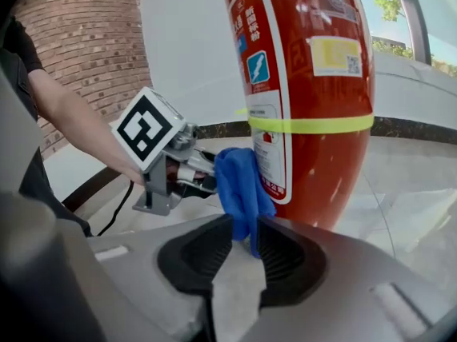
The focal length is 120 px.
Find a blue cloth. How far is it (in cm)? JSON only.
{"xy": [236, 194], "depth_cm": 12.0}
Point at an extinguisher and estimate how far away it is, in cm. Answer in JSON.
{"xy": [316, 125], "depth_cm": 6.9}
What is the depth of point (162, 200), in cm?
13.9
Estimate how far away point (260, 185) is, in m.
0.120
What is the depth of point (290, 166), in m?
0.091
